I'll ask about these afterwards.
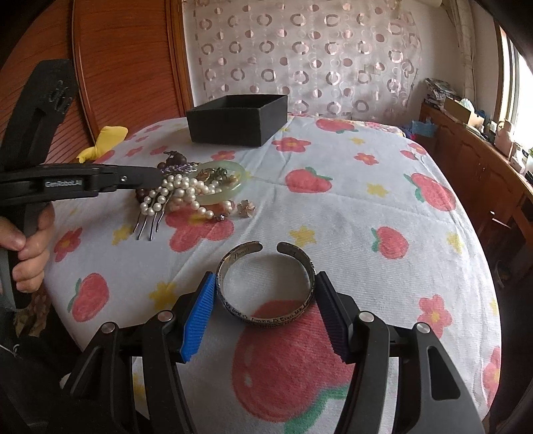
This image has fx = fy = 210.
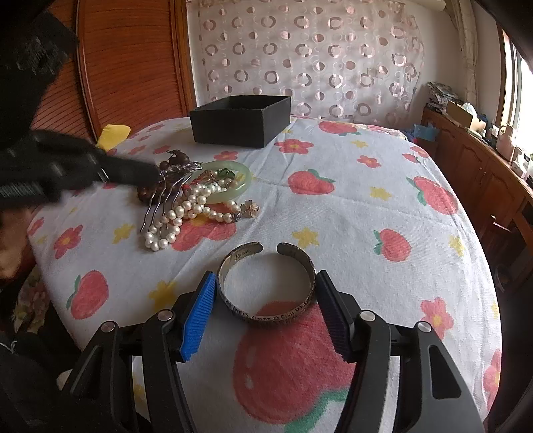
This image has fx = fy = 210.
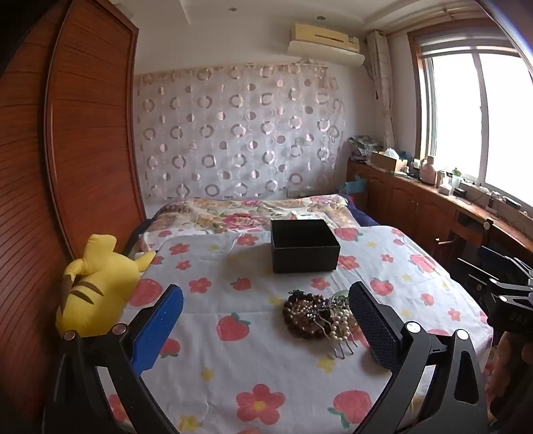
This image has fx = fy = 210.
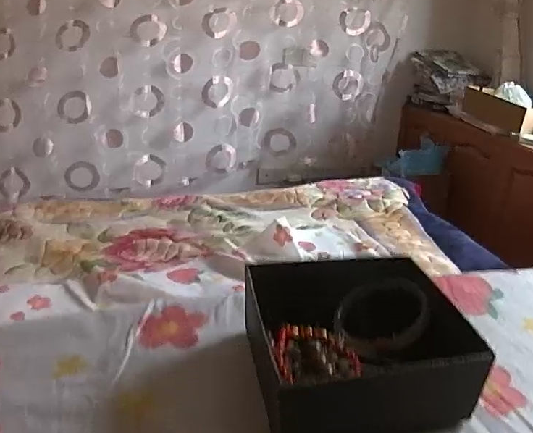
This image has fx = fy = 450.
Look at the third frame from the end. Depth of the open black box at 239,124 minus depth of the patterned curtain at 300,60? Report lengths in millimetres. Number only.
-1215
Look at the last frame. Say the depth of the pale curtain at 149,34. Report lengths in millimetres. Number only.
1792
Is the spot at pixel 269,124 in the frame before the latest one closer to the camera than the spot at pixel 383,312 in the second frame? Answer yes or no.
No
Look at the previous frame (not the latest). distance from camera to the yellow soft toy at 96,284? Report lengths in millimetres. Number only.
441
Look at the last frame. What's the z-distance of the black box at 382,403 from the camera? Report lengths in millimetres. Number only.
213
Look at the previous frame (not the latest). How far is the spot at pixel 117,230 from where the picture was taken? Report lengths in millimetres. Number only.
893
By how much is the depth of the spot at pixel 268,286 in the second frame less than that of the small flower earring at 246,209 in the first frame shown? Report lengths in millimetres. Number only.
44
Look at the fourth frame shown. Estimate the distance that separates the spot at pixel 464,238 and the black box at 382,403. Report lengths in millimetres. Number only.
1074
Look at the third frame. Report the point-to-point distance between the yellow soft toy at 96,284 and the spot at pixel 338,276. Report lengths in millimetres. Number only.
660
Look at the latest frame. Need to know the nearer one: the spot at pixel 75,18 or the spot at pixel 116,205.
spot at pixel 116,205
